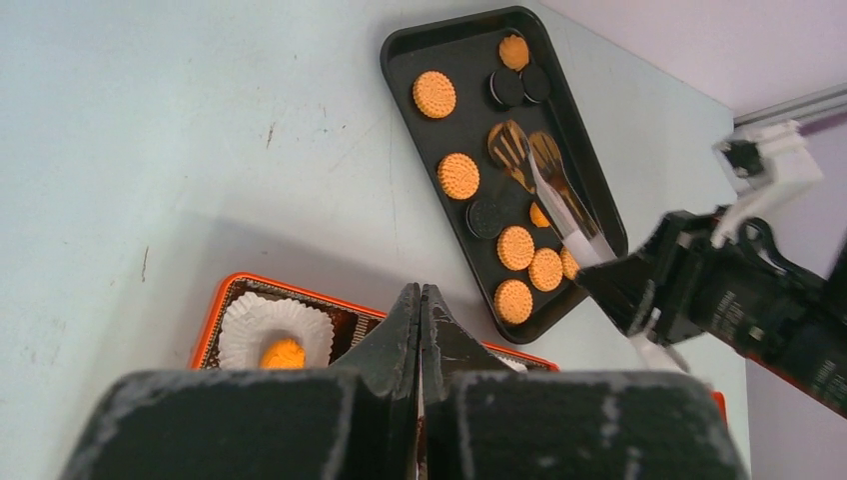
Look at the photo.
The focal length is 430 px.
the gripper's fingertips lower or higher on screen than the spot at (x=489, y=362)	higher
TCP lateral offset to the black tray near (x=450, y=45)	3.1 centimeters right
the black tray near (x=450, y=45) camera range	47.1 centimeters
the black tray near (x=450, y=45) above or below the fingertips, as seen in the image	above
